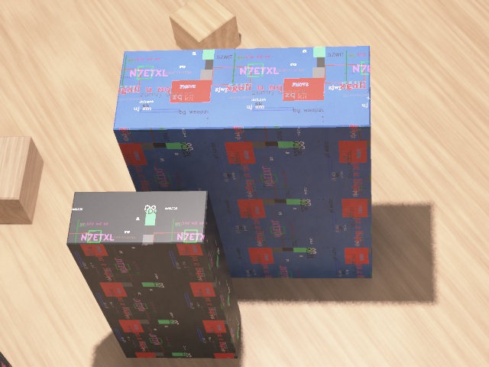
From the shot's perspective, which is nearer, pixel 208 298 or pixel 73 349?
pixel 208 298

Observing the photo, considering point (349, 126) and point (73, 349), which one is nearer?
point (349, 126)

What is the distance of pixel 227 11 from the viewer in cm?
89.8

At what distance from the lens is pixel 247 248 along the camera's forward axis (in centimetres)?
76.9

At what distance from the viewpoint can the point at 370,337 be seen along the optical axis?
77.6cm

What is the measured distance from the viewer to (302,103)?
64.1cm

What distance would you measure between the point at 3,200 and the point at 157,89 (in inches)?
8.92

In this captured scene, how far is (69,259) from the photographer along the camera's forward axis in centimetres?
83.7

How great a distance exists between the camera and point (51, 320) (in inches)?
31.92

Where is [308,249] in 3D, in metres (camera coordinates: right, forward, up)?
(0.046, 0.766, -0.047)

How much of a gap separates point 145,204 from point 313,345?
7.99 inches

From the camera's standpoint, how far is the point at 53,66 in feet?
3.08

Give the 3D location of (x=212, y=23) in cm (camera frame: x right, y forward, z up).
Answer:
(-2.7, 89.3, 13.4)

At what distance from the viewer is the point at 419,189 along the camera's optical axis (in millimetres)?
836

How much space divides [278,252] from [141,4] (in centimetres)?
31.0

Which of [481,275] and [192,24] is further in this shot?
[192,24]

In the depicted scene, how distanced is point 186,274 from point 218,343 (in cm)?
11.1
